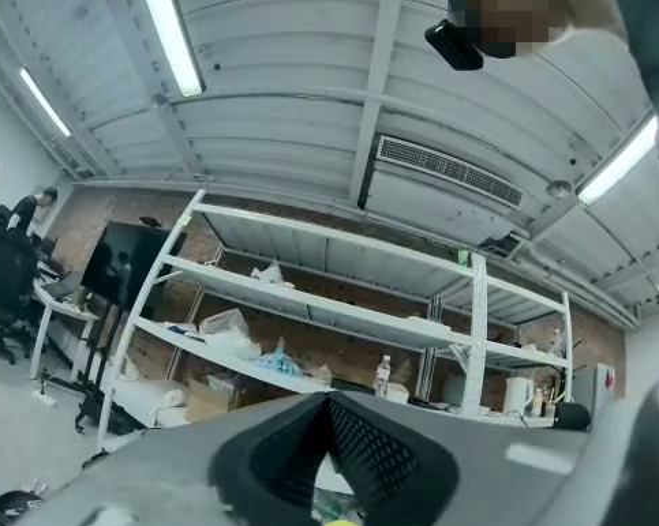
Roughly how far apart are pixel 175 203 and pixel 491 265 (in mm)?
3570

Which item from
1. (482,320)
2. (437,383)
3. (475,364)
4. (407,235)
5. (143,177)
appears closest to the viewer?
(475,364)

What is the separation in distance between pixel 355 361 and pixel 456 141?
1867 millimetres

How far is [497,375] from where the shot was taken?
139.2 cm

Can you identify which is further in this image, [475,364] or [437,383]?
[437,383]

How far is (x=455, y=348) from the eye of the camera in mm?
1099

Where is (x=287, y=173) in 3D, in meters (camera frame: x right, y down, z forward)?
(-0.440, -0.962, 2.106)

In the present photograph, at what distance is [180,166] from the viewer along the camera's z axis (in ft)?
7.315

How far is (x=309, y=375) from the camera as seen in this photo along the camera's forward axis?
3.632 ft

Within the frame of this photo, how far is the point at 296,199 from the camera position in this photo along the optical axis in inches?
76.08

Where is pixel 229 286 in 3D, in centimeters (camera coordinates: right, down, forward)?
(-64.2, 14.6, 123.3)

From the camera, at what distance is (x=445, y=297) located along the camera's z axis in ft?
5.002

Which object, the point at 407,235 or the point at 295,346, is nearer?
the point at 295,346

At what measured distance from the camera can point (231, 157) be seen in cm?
203.0

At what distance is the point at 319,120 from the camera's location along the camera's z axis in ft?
5.041

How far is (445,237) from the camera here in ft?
5.878

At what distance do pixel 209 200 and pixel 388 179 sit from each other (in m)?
1.841

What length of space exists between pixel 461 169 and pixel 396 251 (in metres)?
0.897

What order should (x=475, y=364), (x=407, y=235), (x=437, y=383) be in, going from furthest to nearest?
(x=407, y=235)
(x=437, y=383)
(x=475, y=364)

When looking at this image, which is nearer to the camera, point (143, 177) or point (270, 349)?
point (270, 349)

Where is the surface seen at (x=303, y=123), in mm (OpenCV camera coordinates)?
(-204, -1190, 1584)

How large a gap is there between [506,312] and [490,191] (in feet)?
3.201

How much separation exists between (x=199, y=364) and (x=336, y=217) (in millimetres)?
1771
